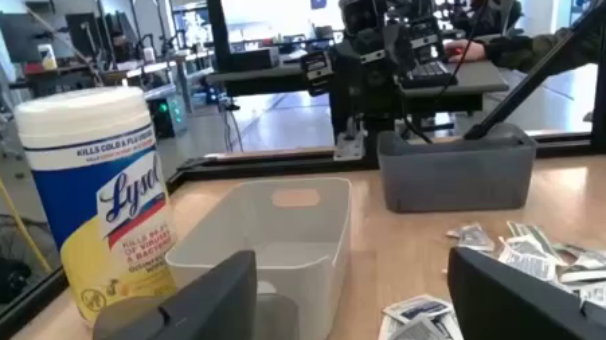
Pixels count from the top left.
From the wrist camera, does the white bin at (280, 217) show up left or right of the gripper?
The lateral correction needed for the white bin at (280, 217) is to the left.
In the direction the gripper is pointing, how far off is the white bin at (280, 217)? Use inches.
In the gripper's forward direction, the gap from the tips to the white bin at (280, 217) measures 15 in.
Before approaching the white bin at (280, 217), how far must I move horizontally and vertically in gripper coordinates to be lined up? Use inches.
To center the white bin at (280, 217) on the tool axis, the gripper moves 2 in to the left and 6 in down.
